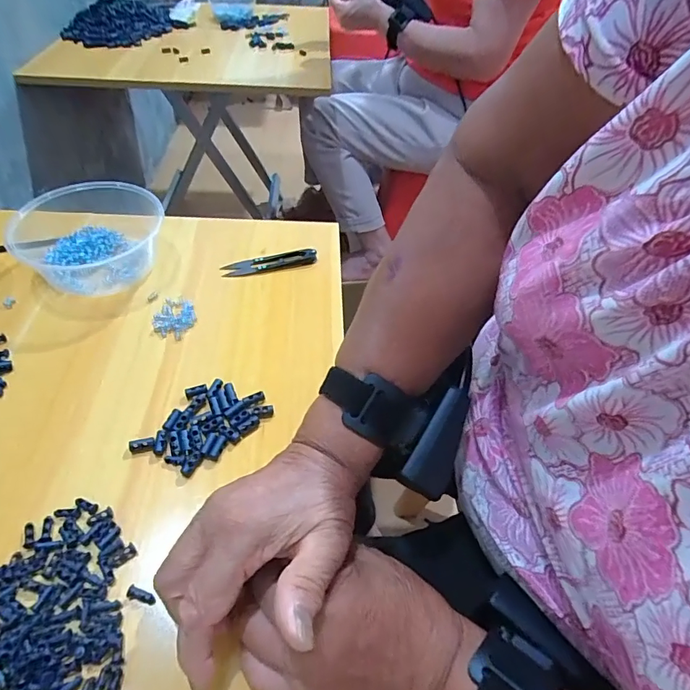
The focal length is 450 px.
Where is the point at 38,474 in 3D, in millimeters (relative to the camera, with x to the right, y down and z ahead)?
(-224, 94, 310)

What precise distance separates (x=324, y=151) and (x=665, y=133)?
0.940 meters

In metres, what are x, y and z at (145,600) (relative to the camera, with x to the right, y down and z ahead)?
(-0.124, 0.158, 0.270)

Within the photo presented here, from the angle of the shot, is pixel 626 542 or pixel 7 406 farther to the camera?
pixel 7 406

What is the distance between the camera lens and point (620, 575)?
0.199 meters

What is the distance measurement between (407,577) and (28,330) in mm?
381

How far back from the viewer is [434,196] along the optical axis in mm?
278

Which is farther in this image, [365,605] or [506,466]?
[506,466]

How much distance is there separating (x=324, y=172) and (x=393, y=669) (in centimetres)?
100.7

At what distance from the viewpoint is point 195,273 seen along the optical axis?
469 mm

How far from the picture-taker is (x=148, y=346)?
40.4 centimetres

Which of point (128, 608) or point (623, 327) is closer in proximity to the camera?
point (623, 327)

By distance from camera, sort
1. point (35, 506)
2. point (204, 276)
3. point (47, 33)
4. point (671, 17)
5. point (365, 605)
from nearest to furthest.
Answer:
point (671, 17) < point (365, 605) < point (35, 506) < point (204, 276) < point (47, 33)

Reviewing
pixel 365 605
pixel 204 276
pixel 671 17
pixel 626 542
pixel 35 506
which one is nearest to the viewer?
pixel 671 17

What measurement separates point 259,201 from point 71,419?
49.96 inches

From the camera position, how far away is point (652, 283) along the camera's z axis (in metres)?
0.166

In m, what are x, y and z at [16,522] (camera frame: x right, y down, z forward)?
(-0.221, 0.119, 0.284)

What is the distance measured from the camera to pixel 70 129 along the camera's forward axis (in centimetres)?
131.3

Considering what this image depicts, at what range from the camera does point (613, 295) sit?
0.180 m

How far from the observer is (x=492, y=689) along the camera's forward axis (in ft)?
0.728

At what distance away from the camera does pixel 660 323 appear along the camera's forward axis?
172mm
